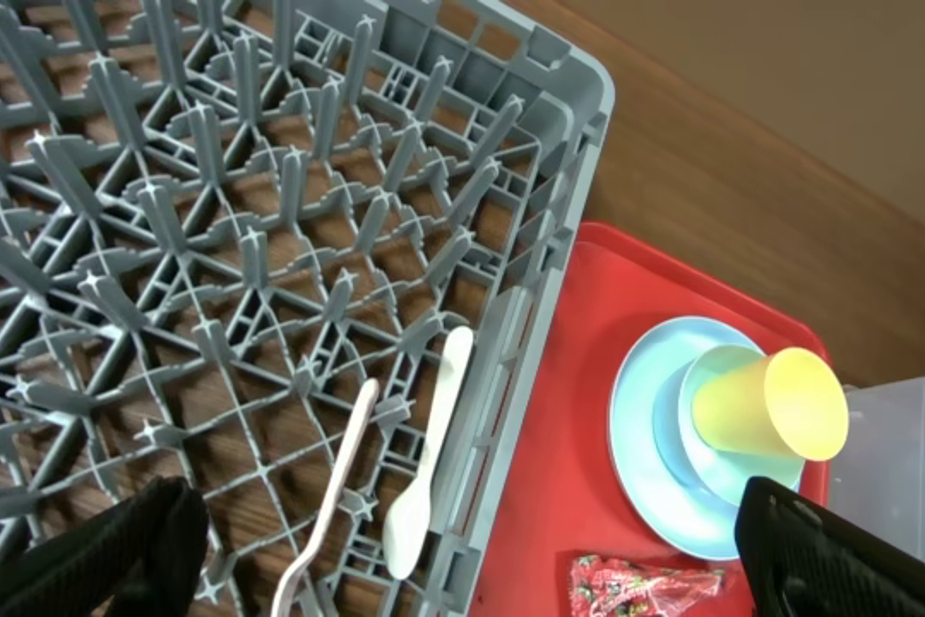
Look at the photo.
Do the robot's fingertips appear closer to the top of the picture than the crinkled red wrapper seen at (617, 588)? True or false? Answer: True.
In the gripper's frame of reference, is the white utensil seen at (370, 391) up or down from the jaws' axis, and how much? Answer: The gripper's vertical error to the white utensil seen at (370, 391), expressed in its own frame, is 11.9 centimeters down.
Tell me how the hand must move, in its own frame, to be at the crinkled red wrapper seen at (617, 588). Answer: Move the gripper 10.1 centimeters right, 27.1 centimeters down and 19.0 centimeters forward.
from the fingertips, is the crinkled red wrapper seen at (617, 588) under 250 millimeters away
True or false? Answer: False
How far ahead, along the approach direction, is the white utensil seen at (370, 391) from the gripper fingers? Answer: 20.8 centimeters in the pointing direction.
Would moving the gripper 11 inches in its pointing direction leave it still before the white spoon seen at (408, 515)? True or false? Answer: False
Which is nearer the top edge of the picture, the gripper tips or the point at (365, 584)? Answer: The gripper tips are nearer the top of the picture than the point at (365, 584).
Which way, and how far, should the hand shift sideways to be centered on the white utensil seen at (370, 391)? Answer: Roughly 6.1 centimeters left.
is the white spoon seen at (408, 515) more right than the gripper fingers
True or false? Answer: False
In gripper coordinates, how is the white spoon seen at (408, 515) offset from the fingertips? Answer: In the end effector's frame, the offset from the fingertips to the white spoon seen at (408, 515) is 3.8 centimeters left, 18.1 centimeters down and 17.1 centimeters forward.
